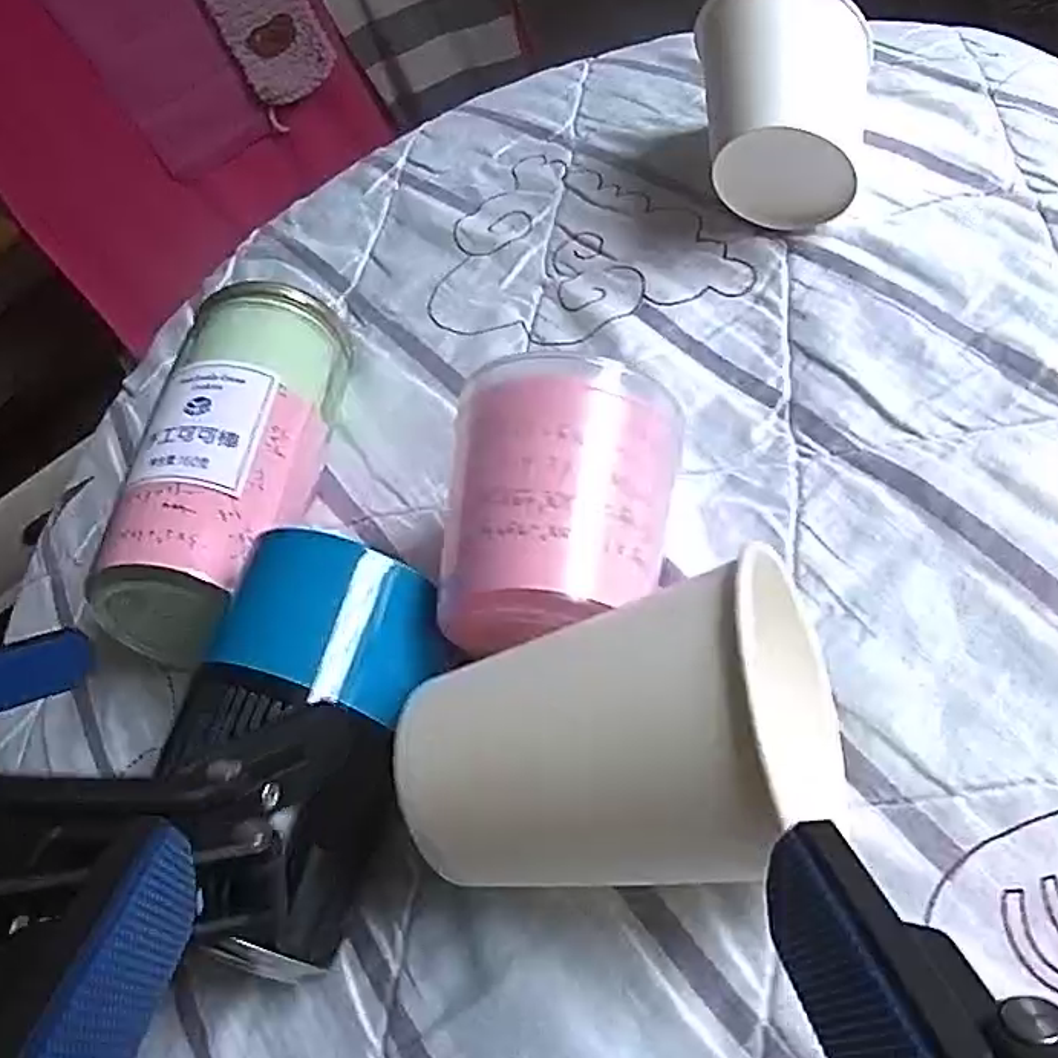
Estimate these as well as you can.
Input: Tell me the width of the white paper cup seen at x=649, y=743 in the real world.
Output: Approximately 5.9 cm.
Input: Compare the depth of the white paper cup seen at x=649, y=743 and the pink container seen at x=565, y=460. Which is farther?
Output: The pink container, it's more distant.
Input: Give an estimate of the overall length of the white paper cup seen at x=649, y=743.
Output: close to 10.2 cm
